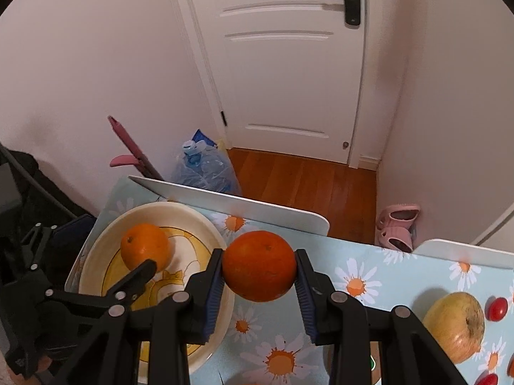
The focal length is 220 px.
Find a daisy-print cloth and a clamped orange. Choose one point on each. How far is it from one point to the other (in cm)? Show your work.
Daisy-print cloth: pixel (364, 271), depth ≈ 19.1 cm
Clamped orange: pixel (259, 266), depth ≈ 9.6 cm
Gap in the image plane ≈ 11.3 cm
Depth gap = 19.1 − 9.6 = 9.5 cm
Distance = √(gap in the image plane² + depth gap²) = √(11.3² + 9.5²) = 14.8 cm
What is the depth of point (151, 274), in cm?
16.0
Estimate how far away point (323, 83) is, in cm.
86.7
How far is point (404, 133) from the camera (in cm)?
71.6
